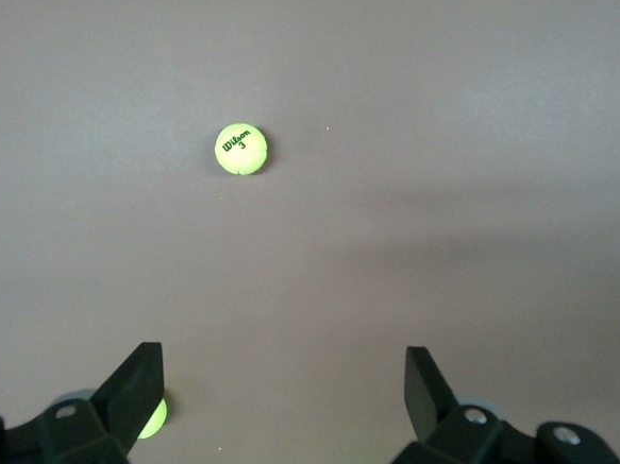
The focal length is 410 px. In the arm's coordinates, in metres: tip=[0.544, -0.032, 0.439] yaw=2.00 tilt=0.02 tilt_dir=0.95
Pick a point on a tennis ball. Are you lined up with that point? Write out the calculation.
Tennis ball: at (241, 144)
Going straight down, the gripper lands at: (301, 225)
Offset right in the image ≈ -0.072 m
Offset up in the image ≈ 0.114 m
Image right, in the arm's axes = (cos(yaw), sin(yaw)) = (cos(2.00), sin(2.00)) = (-0.416, 0.909)
Image up, in the arm's axes = (-sin(yaw), cos(yaw)) = (-0.909, -0.416)
Move = offset right * image right + offset up * image up = -0.072 * (-0.416, 0.909) + 0.114 * (-0.909, -0.416) = (-0.074, -0.113) m
Goal = tip + move = (0.544, -0.032) + (-0.074, -0.113) = (0.470, -0.145) m
Distance to move = sqrt((-0.074)^2 + (-0.113)^2) = 0.135 m
Lined up (within 0.02 m)? 0.135 >= 0.02, so no
